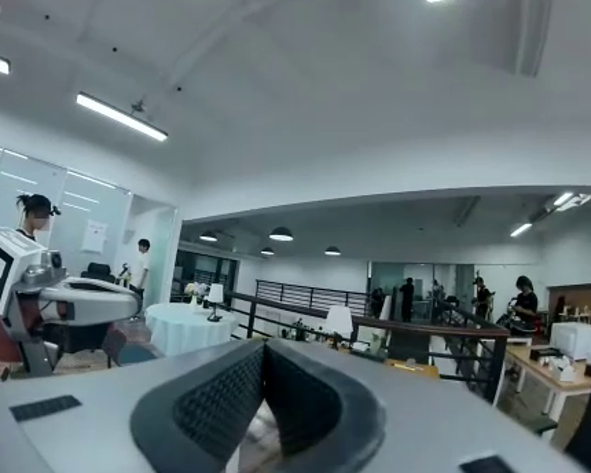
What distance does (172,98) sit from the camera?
2.591 metres

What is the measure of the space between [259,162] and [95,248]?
9.832 feet

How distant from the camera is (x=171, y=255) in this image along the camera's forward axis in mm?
3589

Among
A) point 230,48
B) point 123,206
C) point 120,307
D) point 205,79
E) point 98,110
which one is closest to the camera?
point 120,307

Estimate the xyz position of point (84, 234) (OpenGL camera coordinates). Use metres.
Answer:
(-3.258, 0.048, -2.282)

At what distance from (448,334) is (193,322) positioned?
2.293m

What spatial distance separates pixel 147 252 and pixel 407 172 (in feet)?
15.799

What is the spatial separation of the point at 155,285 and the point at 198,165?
8.951 feet

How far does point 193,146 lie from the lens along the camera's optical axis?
12.473 feet

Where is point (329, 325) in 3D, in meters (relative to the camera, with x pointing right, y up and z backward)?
(0.261, -0.659, -1.486)

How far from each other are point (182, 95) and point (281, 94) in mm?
1543

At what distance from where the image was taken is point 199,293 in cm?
208.3

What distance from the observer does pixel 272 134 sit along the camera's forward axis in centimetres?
312.2

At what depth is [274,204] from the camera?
8.845 feet

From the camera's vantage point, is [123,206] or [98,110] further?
[123,206]

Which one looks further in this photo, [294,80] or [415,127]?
[294,80]

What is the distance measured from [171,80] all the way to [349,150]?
2.699 m

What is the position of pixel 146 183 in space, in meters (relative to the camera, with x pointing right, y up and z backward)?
(-2.707, 0.998, -3.180)

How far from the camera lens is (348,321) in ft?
4.890

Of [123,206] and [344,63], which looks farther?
[123,206]

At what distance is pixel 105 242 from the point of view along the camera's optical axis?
255.9 cm

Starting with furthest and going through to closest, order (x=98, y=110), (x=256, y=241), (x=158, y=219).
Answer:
(x=256, y=241) → (x=158, y=219) → (x=98, y=110)

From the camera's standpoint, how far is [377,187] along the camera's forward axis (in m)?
2.035
